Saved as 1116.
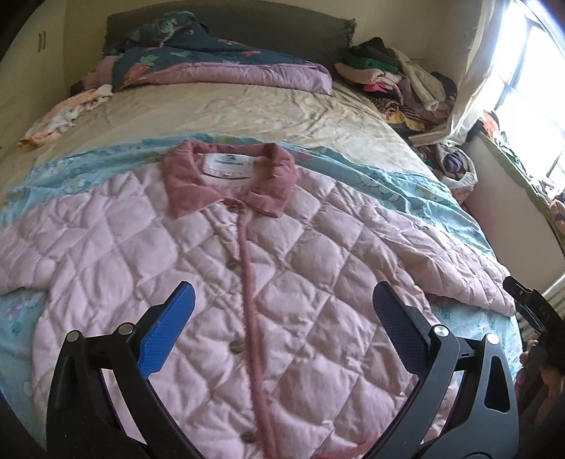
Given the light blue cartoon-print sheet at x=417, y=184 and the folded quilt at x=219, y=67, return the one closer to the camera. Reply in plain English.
The light blue cartoon-print sheet is nearer the lens.
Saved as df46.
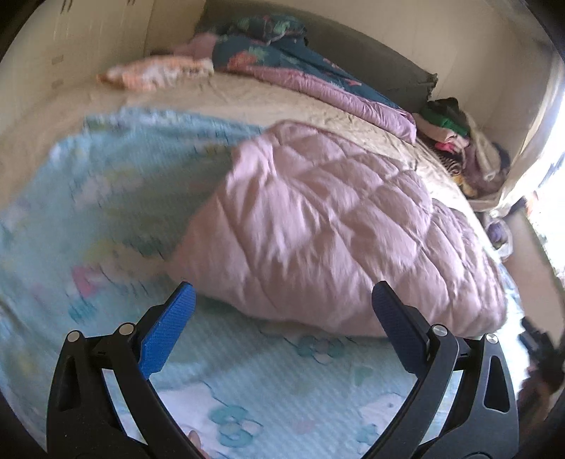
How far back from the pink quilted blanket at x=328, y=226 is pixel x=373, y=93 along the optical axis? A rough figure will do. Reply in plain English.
That's about 836 mm.
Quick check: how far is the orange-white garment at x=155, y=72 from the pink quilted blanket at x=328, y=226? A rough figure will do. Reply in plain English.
Roughly 873 mm.
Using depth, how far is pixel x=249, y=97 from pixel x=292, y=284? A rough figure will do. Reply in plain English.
About 715 mm.
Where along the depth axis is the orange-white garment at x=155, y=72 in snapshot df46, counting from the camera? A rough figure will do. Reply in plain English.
Around 568 mm.
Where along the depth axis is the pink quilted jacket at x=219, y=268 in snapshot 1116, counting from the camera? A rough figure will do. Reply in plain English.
Roughly 247 mm.
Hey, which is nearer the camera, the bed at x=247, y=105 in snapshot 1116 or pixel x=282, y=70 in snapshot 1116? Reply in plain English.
That would be the bed at x=247, y=105 in snapshot 1116.
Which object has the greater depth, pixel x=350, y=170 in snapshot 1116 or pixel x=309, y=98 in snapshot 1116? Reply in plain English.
It would be pixel x=309, y=98 in snapshot 1116.
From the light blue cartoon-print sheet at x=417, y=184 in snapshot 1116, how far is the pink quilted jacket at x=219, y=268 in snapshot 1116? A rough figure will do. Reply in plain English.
547 mm
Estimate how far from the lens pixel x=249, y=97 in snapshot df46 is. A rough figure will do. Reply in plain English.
Looks like 659 mm.
